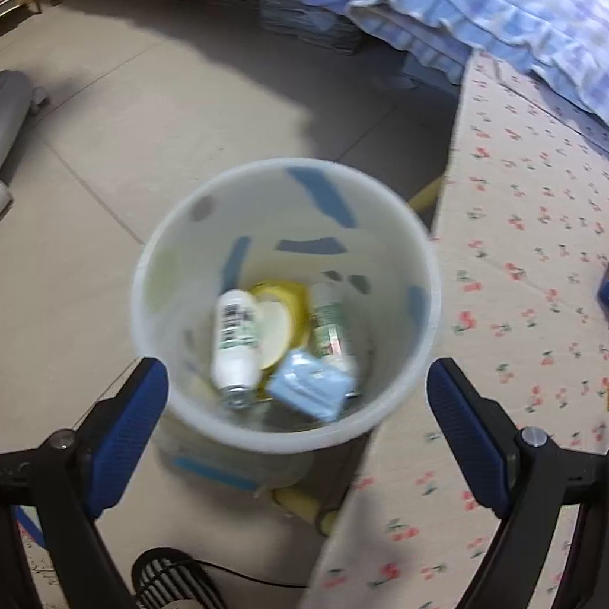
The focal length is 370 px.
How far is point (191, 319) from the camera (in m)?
0.284
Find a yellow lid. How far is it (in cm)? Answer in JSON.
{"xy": [282, 321], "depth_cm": 31.6}
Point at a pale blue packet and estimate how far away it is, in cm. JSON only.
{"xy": [312, 386], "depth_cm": 23.2}
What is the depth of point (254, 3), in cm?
86.2
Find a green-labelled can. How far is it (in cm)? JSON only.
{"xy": [329, 327], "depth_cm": 34.4}
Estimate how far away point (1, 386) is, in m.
0.413
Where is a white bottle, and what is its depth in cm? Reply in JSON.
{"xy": [235, 344], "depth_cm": 27.6}
